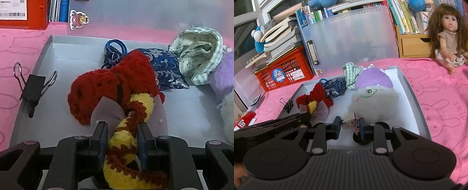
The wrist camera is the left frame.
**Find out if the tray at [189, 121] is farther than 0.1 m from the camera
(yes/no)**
Yes

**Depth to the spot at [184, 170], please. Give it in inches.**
2.9 in

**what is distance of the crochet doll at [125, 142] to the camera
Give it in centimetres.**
13.1 cm

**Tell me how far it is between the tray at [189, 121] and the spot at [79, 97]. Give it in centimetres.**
11.2 cm

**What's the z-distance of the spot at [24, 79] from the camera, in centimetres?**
24.2 cm

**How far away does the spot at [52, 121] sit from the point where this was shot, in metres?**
0.192 m

